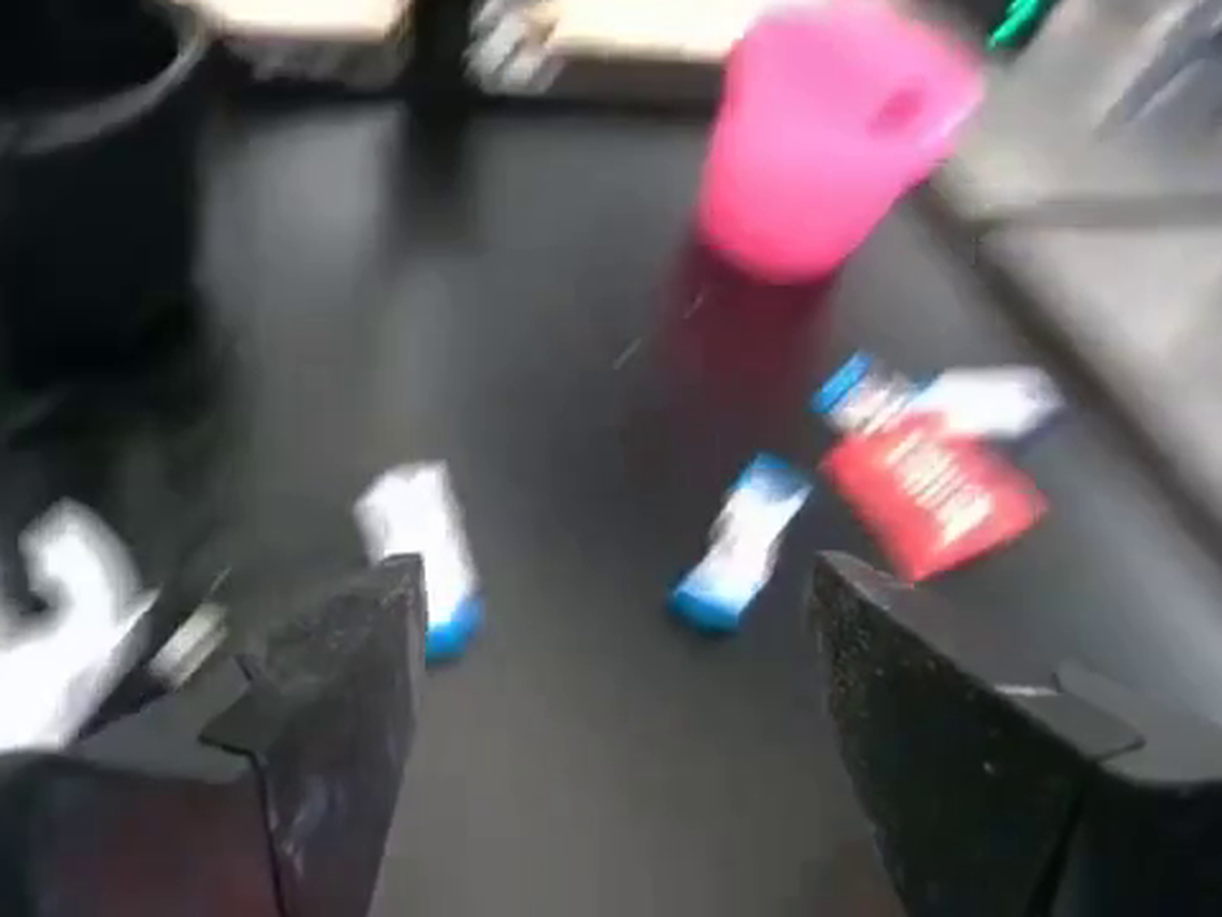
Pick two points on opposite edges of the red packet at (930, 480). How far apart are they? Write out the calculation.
Actual size ~ 8.1 cm
Endpoints: (892, 428), (982, 551)
Size in pixels = sqrt((982 - 892)**2 + (551 - 428)**2) = 152 px
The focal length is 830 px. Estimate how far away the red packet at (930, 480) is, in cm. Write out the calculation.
Depth = focal length * actual size / size in pixels = 830 * 8.1 / 152 = 44.2 cm
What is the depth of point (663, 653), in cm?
36.7
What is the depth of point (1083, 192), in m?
2.606
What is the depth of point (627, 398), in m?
0.460
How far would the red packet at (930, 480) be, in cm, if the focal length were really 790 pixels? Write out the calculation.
Depth = focal length * actual size / size in pixels = 790 * 8.1 / 152 = 42.1 cm
